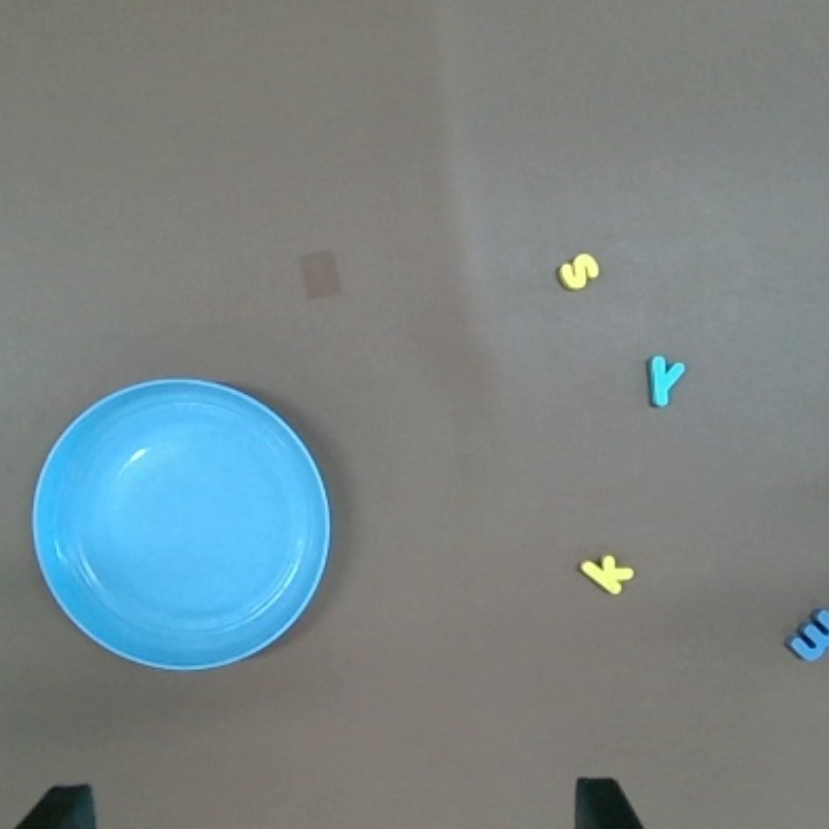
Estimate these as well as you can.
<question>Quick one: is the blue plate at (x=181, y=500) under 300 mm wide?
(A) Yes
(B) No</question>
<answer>(A) Yes</answer>
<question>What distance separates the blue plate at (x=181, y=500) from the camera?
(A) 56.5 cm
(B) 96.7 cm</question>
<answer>(A) 56.5 cm</answer>
